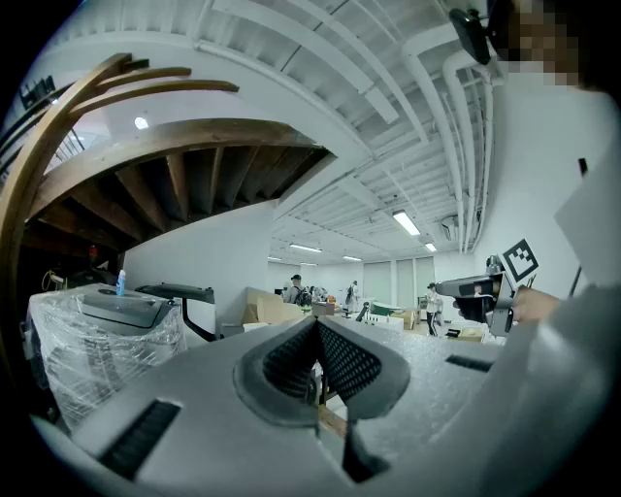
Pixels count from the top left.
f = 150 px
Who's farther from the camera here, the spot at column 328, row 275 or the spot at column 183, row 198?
the spot at column 328, row 275

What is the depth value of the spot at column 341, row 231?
~368 centimeters

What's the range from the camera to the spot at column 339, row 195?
~215 centimeters

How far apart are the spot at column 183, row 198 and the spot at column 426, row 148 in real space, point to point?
~236 centimeters

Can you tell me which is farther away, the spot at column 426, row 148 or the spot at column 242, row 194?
the spot at column 242, row 194

